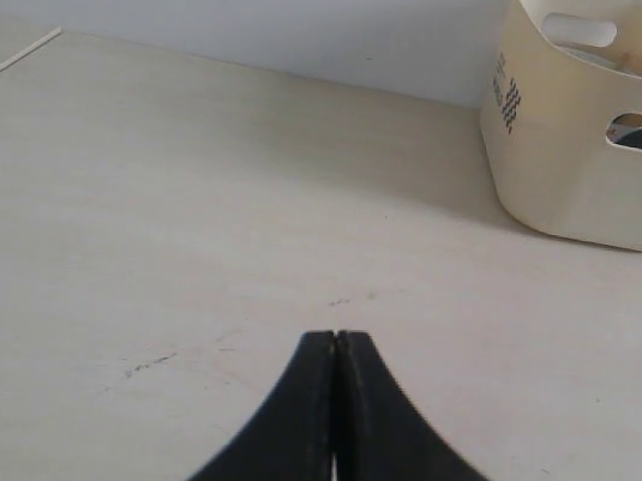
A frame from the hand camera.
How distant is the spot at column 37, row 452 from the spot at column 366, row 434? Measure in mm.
Roughly 253 mm.
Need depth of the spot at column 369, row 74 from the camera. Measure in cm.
Depth: 65.3 cm.
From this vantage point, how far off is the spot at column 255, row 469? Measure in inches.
The spot at column 255, row 469 sits about 2.8 in away.
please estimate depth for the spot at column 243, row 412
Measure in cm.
I'd estimate 31.0 cm.
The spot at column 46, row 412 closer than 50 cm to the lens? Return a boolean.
True
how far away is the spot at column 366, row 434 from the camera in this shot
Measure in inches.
The depth is 3.2 in.
